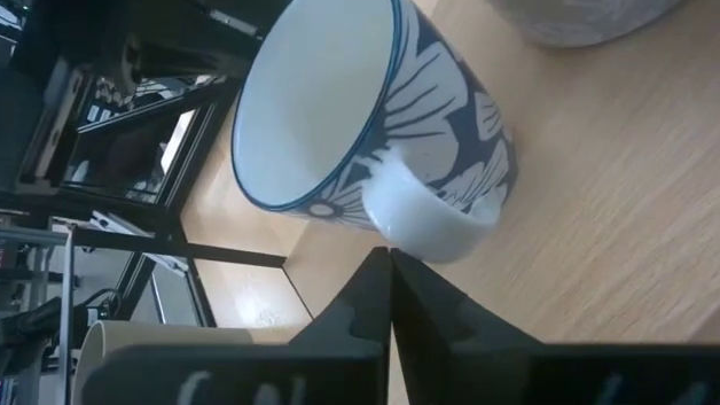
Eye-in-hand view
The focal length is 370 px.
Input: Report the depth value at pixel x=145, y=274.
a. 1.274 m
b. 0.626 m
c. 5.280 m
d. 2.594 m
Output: b. 0.626 m
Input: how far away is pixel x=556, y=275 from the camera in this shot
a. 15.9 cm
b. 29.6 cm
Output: a. 15.9 cm
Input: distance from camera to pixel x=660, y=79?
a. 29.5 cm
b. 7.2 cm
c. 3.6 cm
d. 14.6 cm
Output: d. 14.6 cm
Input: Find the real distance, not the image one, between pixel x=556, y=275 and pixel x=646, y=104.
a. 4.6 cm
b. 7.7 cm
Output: b. 7.7 cm
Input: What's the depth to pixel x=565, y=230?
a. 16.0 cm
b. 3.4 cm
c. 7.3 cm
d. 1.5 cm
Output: a. 16.0 cm
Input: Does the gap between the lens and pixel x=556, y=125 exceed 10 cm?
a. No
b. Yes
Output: b. Yes
